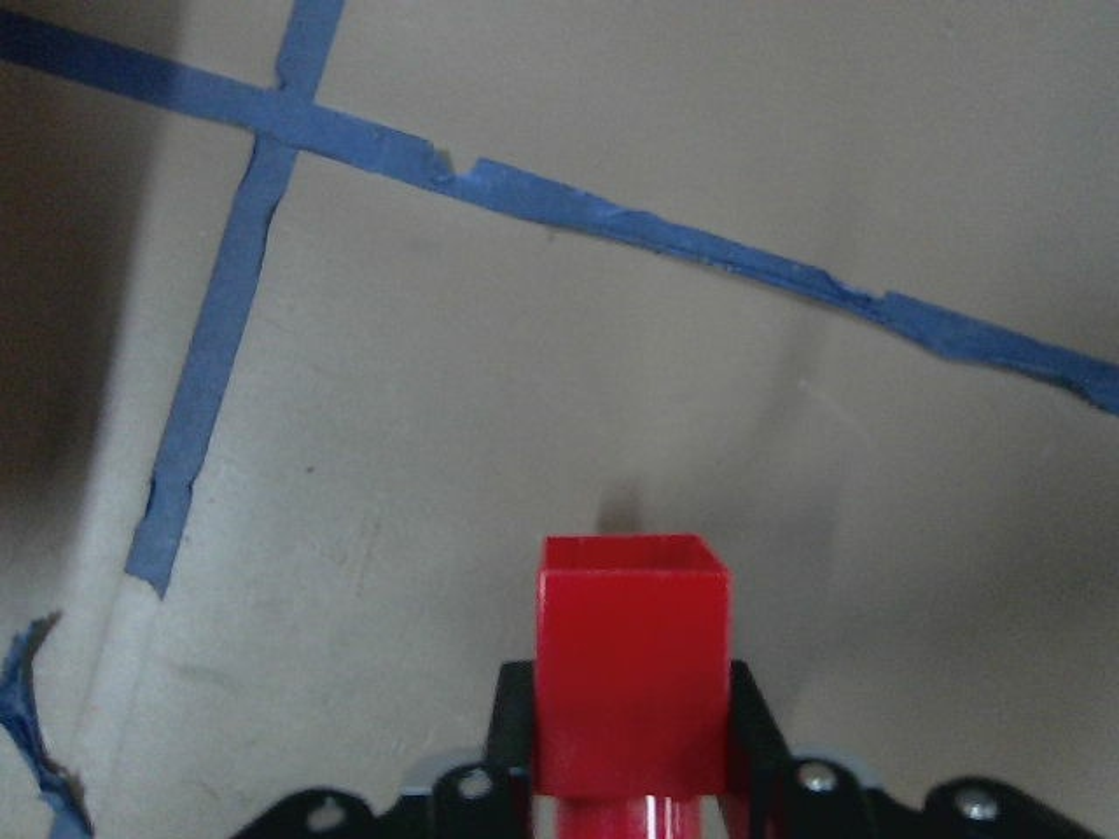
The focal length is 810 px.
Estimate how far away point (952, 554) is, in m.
0.171
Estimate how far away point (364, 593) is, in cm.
17.6
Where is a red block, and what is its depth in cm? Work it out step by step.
Location: (635, 607)
Endpoints: (535, 666), (728, 666)
Size in the image = 728 - 535 = 193 px
Real size: about 3.0 cm
Distance from the camera = focal length * real size / size in the image = 810 * 3.0 / 193 = 12.6 cm
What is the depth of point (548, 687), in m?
0.127
